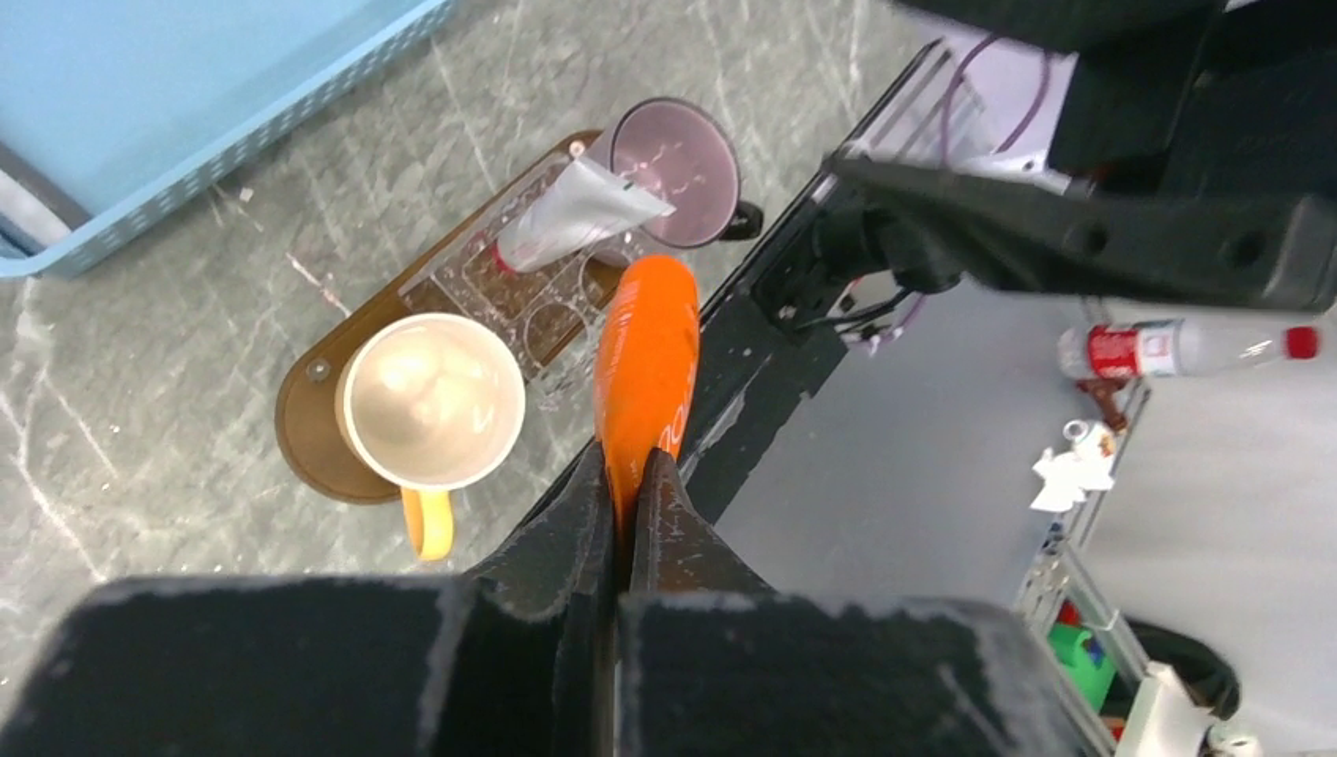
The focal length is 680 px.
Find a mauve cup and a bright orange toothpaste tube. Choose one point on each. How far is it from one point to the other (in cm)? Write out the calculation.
Mauve cup: pixel (675, 150), depth: about 43.3 cm
Bright orange toothpaste tube: pixel (650, 355), depth: about 16.2 cm
Offset in the image plane: about 14.2 cm
Depth offset = 43.3 - 16.2 = 27.1 cm
Total distance = sqrt(offset in the image plane^2 + depth offset^2) = sqrt(14.2^2 + 27.1^2) = 30.6 cm
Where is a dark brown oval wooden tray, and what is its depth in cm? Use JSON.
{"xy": [305, 434], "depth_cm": 36.9}
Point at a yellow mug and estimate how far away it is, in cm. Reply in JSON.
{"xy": [429, 399], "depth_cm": 40.0}
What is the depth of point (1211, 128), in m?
0.178
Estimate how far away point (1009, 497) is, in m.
0.755
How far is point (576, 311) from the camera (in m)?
0.373
